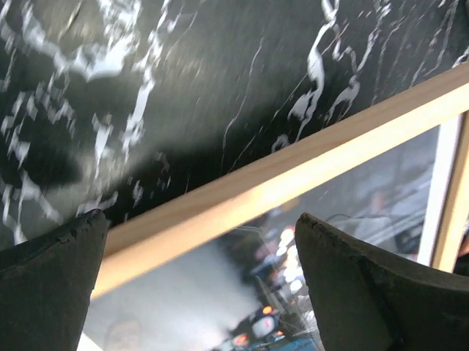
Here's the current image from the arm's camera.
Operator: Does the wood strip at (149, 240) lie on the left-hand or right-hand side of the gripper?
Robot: Measured against the claw, the wood strip at (149, 240) lies left.
